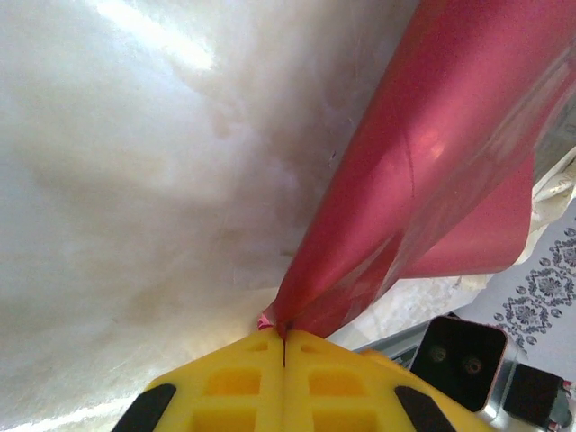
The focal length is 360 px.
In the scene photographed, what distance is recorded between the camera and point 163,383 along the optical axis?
2.53 inches

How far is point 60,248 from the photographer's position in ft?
0.232

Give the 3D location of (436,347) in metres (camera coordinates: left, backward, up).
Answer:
(-0.081, -0.184, -0.067)

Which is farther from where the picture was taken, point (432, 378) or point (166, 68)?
point (432, 378)

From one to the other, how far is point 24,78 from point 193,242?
5.2 cm

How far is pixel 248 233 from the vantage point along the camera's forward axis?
0.350 feet

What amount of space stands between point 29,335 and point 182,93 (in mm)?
62

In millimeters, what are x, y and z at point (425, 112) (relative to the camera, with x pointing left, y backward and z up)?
(-34, -83, 25)

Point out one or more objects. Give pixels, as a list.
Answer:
- paper [432, 171]

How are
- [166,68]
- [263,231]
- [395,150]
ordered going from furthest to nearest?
[263,231]
[395,150]
[166,68]

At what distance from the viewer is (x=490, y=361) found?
162mm

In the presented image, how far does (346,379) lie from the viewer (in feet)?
0.236

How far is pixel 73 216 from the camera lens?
0.225 ft

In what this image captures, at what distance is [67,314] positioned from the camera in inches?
3.18

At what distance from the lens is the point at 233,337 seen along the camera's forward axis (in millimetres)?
137

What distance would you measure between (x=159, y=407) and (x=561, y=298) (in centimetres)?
68.6

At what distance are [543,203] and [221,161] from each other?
0.463 metres

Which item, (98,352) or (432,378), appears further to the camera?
(432,378)
